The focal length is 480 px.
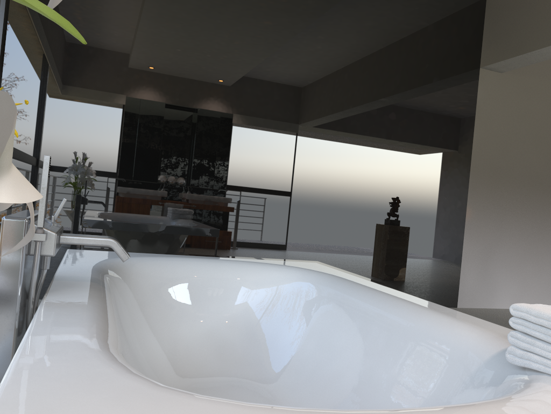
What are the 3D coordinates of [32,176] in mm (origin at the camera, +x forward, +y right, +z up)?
(3274, -1667, 180)

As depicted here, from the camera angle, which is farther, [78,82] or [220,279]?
[78,82]

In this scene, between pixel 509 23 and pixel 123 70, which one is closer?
pixel 123 70

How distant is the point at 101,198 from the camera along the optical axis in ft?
11.3

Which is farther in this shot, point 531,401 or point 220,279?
point 220,279

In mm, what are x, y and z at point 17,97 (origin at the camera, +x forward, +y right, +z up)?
(3228, -1746, 709)

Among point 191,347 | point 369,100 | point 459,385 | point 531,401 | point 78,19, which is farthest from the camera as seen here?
point 369,100

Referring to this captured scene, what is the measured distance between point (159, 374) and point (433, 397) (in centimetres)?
109

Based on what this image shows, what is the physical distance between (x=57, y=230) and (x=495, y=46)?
4341mm

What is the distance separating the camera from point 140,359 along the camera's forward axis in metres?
1.85

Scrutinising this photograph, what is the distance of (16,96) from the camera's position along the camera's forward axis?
3.23 meters

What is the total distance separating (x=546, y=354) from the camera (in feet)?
3.39

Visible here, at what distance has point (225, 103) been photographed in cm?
373

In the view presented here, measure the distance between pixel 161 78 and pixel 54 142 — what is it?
88cm

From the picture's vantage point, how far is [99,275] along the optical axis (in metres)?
1.73

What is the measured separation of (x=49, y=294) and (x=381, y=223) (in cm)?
334

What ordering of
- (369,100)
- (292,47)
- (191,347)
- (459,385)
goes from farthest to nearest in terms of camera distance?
(369,100)
(292,47)
(191,347)
(459,385)

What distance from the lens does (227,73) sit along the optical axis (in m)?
3.73

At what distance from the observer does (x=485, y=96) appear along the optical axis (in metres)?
4.63

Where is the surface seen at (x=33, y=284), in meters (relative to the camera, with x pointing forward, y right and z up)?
(1.26, -0.64, -0.22)

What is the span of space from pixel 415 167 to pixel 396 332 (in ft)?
9.67

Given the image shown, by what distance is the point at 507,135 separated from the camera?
4735 millimetres

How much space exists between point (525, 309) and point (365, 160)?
315 centimetres
